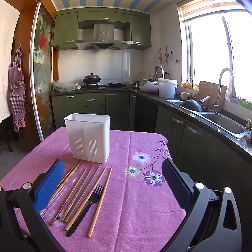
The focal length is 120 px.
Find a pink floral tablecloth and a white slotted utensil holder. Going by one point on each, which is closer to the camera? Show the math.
Pink floral tablecloth: pixel (132, 203), depth ≈ 25.9 cm
White slotted utensil holder: pixel (88, 135), depth ≈ 36.5 cm
Compare the depths: 25.9 < 36.5
Answer: pink floral tablecloth
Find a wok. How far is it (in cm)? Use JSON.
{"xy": [91, 79], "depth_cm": 184.2}
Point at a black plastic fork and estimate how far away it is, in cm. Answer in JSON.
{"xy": [86, 209], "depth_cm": 24.0}
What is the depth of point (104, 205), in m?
0.257
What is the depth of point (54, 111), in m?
1.798
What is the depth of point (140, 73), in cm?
226.8
